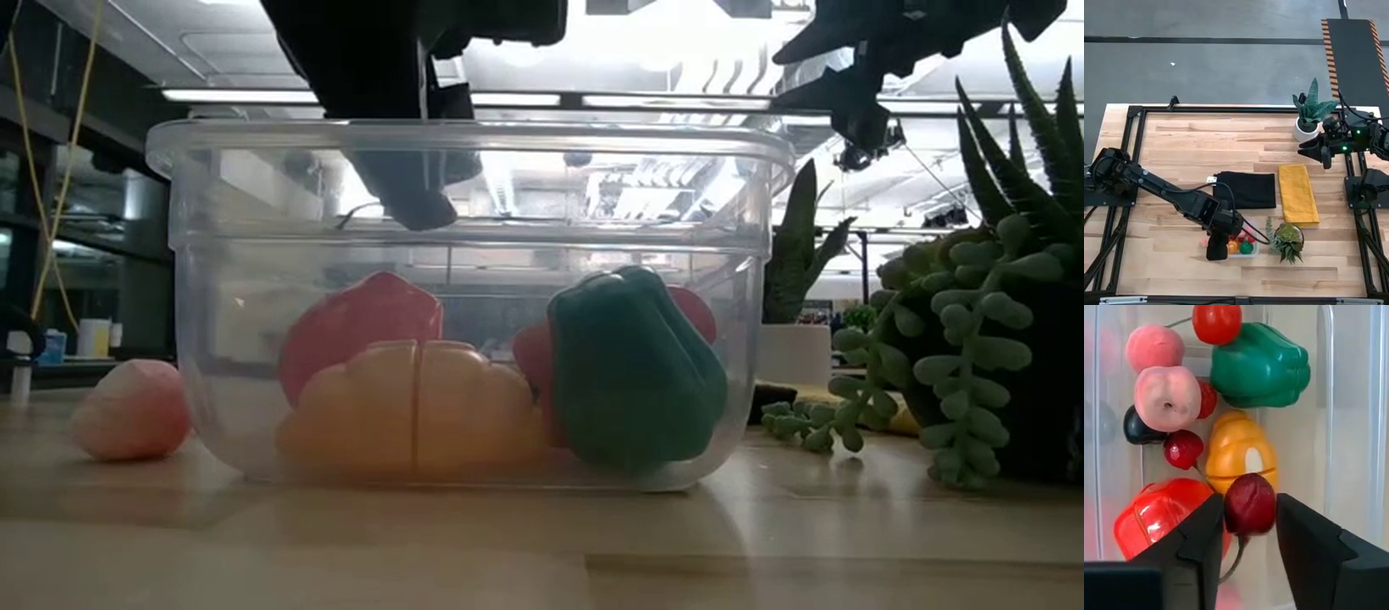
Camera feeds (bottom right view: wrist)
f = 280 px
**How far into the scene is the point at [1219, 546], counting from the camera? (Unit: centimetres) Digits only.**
8.6

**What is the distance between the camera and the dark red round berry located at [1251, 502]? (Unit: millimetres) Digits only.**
93

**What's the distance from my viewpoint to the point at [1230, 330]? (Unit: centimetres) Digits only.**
13.1

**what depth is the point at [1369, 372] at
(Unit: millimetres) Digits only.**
213

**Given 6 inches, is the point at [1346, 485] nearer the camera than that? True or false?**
False

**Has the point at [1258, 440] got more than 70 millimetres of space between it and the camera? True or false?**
True

